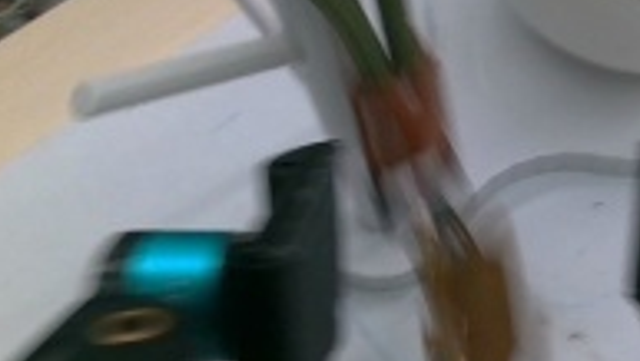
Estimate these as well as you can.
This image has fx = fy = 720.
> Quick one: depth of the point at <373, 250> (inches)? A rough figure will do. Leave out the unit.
11
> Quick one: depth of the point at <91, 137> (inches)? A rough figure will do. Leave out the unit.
13
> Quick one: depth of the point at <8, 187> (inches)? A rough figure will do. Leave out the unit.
13
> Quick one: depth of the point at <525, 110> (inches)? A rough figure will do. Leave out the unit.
11
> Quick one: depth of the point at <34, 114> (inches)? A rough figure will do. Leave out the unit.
15
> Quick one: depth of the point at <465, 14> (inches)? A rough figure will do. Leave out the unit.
12
